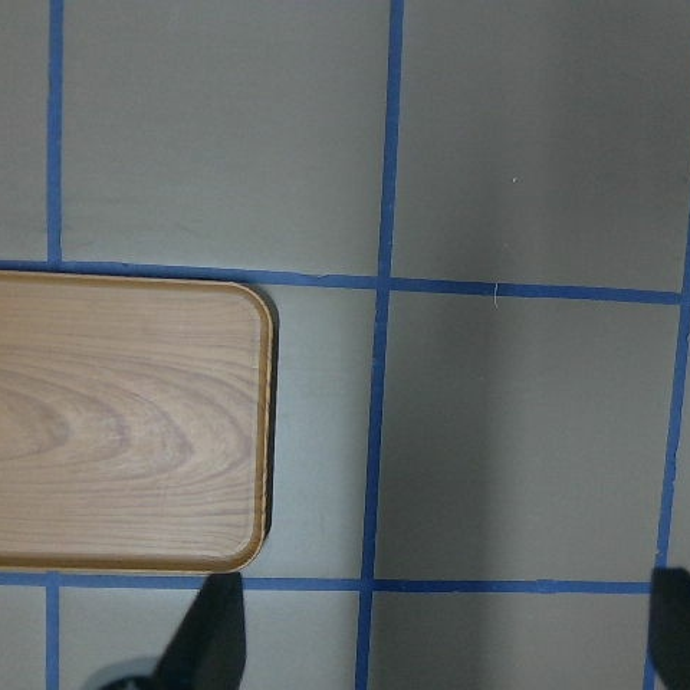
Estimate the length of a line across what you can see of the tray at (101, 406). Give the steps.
Physical span ≈ 22.6 cm
Opposite edges: (94, 570), (100, 276)
Span in the image = √((100 - 94)² + (570 - 276)²) = 294 px
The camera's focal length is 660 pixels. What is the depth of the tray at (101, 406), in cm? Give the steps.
Distance = focal length · physical span / span in the image = 660 · 22.6 / 294 = 50.7 cm
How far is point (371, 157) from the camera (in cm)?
50.0
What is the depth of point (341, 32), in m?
0.489
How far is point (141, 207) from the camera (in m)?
0.491
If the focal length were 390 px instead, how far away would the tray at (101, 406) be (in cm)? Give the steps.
Distance = focal length · physical span / span in the image = 390 · 22.6 / 294 = 30.0 cm
